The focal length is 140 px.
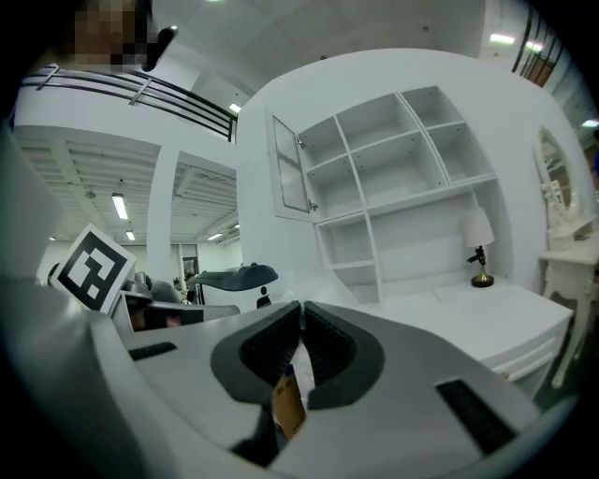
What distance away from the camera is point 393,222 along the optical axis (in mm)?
789

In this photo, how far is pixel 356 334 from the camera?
0.055m

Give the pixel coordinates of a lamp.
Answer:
(480, 251)

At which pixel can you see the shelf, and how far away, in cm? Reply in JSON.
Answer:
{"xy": [401, 160], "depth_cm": 73.2}

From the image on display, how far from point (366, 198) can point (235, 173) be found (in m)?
2.002

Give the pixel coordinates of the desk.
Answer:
(469, 324)

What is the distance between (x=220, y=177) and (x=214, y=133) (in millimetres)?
807

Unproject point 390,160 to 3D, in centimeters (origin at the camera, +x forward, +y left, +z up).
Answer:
(75.3, -58.1, 49.2)

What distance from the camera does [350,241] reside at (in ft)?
3.058

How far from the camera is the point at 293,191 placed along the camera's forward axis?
0.667m

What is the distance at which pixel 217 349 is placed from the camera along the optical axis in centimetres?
4.2

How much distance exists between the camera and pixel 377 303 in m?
0.683

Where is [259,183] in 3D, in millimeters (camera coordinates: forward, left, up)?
(1526, 463, 606)

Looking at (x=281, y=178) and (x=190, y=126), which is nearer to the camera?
(x=281, y=178)

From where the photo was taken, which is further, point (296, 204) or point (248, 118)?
point (248, 118)

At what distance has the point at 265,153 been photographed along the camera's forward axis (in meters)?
1.501

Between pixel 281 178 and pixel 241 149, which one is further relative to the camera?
pixel 241 149

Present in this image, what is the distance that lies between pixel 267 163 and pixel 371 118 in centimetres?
112.8

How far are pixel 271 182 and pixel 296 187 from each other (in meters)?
0.182

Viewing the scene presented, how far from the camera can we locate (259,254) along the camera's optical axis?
1.491 m
